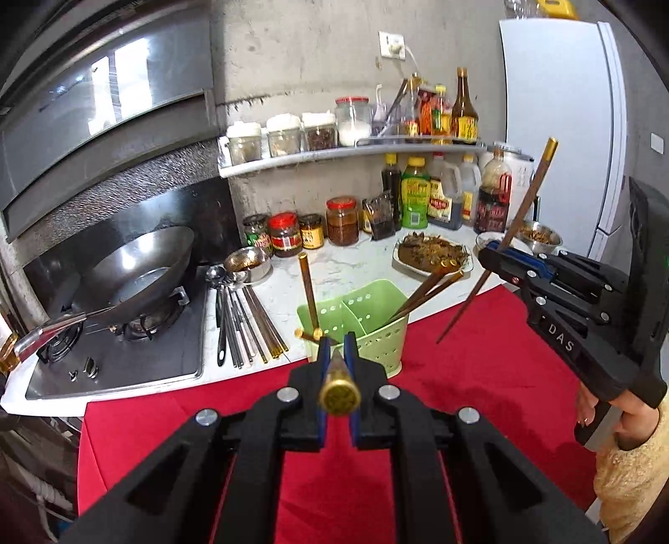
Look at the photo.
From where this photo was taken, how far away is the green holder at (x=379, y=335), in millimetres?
311

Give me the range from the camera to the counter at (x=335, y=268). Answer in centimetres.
66.7

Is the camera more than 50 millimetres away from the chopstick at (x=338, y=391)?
Yes.

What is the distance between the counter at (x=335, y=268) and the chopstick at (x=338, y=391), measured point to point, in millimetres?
599

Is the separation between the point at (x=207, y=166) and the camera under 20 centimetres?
No.

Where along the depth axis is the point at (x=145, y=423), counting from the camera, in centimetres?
30.6

